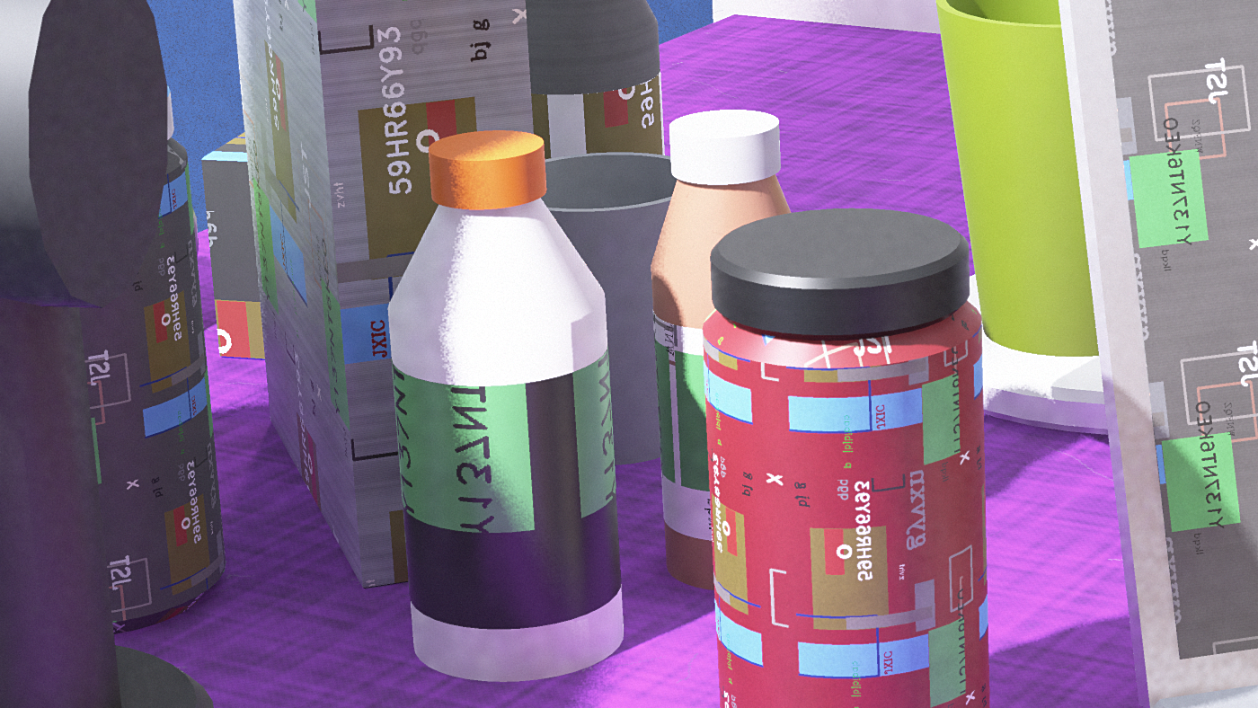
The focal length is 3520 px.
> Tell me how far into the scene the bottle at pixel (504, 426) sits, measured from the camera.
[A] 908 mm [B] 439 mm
[A] 908 mm
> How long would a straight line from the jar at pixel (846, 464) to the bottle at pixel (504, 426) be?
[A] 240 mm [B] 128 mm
[B] 128 mm
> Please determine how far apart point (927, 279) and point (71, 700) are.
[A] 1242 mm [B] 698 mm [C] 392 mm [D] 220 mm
[D] 220 mm
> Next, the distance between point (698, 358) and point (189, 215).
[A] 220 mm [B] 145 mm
[B] 145 mm
